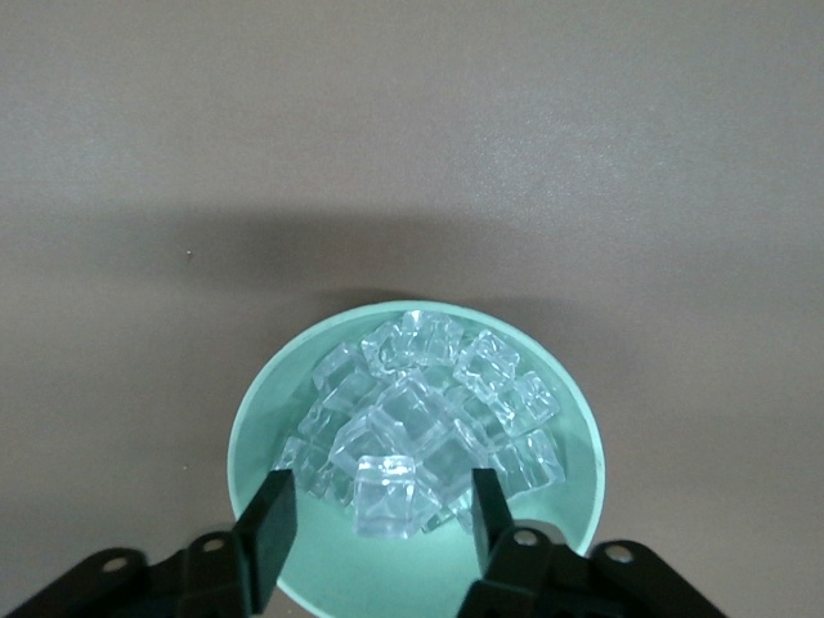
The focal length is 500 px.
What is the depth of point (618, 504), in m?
0.23
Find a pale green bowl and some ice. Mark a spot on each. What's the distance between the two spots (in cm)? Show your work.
Pale green bowl: at (341, 573), depth ≈ 20.2 cm
Ice: at (384, 479), depth ≈ 19.6 cm
Difference in the image plane ≈ 4.4 cm
Depth difference = 20.2 - 19.6 = 0.6 cm
Total distance = √(difference in the image plane² + depth difference²) = √(4.4² + 0.6²) = 4.4 cm
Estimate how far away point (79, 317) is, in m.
0.22
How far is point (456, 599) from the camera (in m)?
0.20
